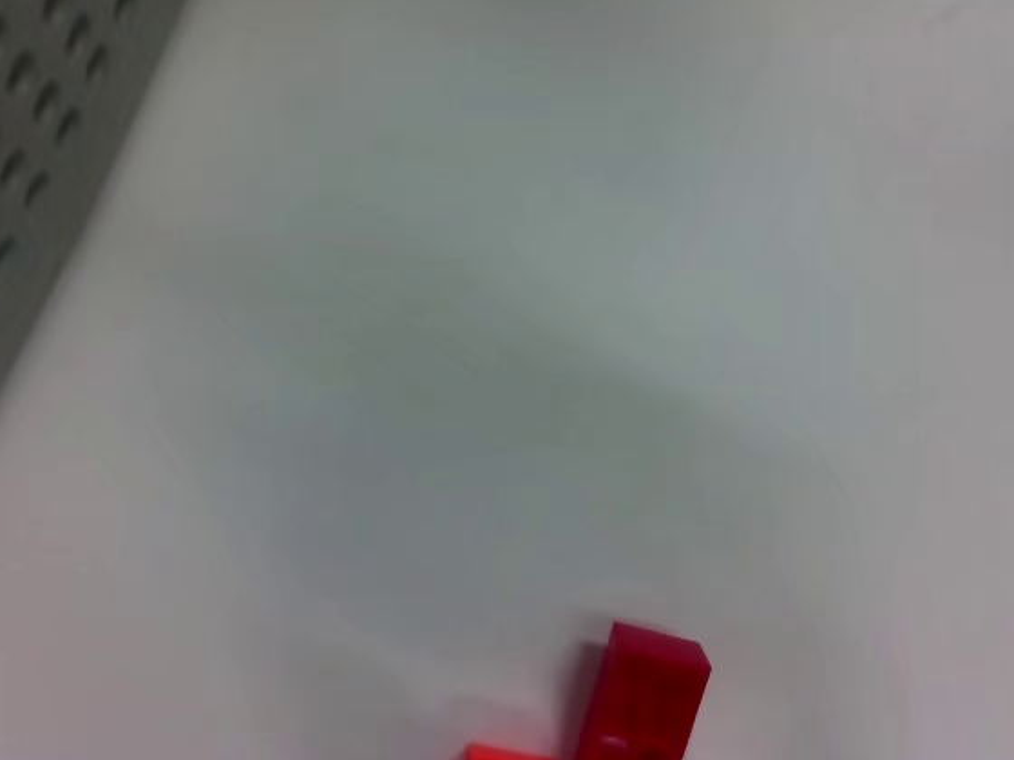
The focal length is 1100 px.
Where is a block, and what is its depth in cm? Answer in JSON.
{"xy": [638, 712], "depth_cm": 18.1}
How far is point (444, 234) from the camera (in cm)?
19.7
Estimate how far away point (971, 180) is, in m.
0.203
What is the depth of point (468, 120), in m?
0.200
